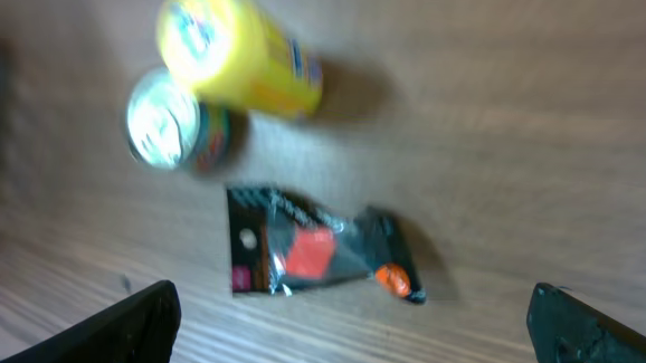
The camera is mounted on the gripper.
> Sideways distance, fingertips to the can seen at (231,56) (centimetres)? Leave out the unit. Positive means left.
5.9
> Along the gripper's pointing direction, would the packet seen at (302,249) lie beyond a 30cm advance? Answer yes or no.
No.
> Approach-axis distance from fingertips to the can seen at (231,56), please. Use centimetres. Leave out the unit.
10.6
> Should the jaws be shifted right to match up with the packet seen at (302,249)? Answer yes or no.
No.
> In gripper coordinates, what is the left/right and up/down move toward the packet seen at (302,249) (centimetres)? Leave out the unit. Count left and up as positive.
(3.2, -6.6)
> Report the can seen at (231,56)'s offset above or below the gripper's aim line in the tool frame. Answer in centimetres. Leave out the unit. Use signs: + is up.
4.7
